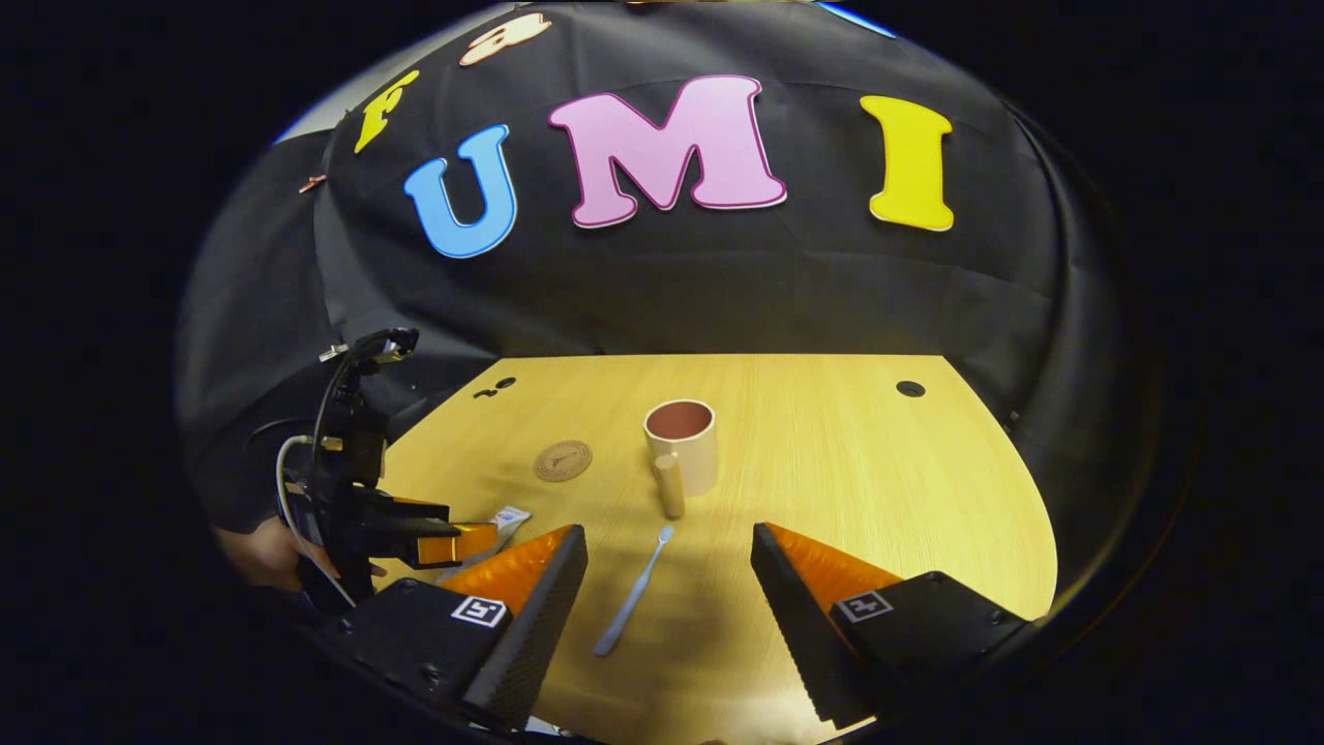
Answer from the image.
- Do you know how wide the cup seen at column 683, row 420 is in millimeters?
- 68 mm
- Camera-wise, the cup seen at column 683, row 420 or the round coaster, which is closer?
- the cup
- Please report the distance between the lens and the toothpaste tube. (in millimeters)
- 379 mm
